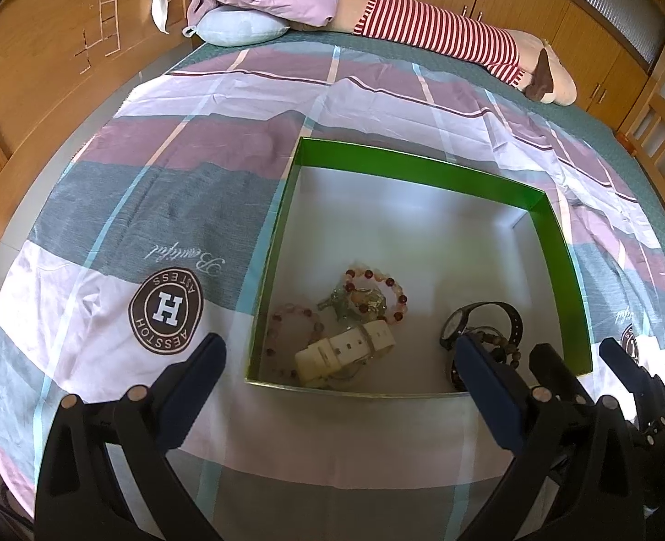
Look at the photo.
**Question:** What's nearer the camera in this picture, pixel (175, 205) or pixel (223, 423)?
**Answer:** pixel (223, 423)

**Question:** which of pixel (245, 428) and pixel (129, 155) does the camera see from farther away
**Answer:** pixel (129, 155)

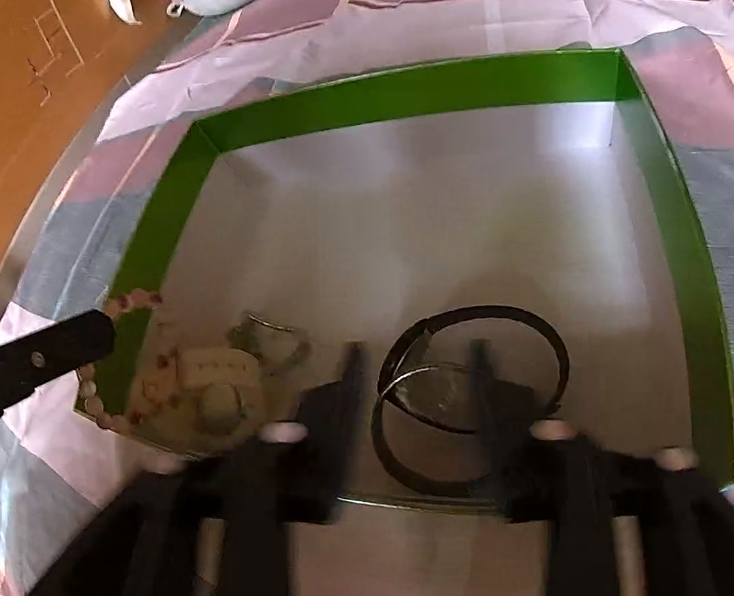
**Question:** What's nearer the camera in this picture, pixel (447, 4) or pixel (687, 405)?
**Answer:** pixel (687, 405)

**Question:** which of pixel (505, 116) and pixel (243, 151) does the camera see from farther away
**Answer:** pixel (243, 151)

